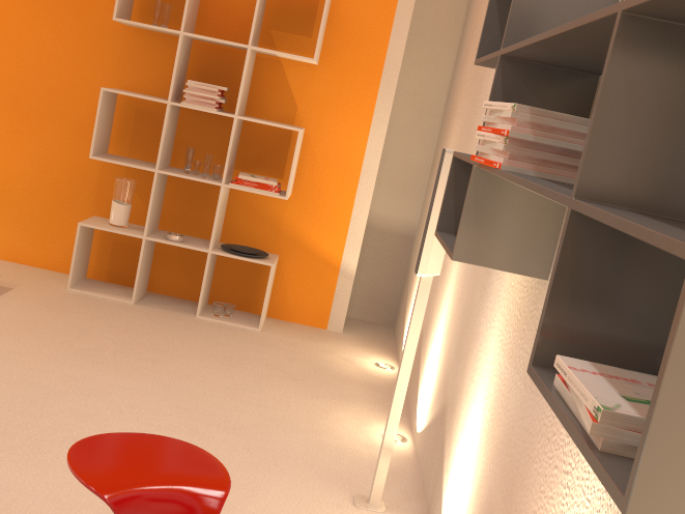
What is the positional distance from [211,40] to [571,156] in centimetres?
360

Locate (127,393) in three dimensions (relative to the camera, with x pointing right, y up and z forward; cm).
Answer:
(-93, -59, 394)

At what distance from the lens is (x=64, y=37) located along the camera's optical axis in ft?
18.2

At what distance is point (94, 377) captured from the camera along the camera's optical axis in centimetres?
403

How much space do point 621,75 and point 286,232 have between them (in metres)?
4.50

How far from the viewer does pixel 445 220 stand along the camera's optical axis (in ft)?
9.32

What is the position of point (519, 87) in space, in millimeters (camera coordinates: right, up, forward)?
(441, 423, 2312)

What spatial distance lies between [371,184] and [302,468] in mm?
2499

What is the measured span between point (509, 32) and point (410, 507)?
6.15 ft

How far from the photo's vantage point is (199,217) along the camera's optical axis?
18.8 ft

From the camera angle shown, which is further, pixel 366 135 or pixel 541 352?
pixel 366 135

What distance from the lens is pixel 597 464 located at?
3.25ft

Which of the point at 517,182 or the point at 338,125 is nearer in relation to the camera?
the point at 517,182

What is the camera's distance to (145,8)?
5.53 meters

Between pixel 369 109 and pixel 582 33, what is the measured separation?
13.3 feet

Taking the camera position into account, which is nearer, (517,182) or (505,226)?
(517,182)

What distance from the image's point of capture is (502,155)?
2.03 metres

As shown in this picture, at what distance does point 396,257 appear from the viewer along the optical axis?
6.26 m

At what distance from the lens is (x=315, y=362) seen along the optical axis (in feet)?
16.6

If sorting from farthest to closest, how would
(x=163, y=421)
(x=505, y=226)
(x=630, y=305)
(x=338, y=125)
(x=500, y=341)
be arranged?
(x=338, y=125), (x=163, y=421), (x=500, y=341), (x=505, y=226), (x=630, y=305)

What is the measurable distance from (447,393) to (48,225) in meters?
3.24

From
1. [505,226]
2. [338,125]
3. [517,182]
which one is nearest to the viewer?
[517,182]

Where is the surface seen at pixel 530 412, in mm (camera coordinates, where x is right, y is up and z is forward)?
(460, -383, 2288)
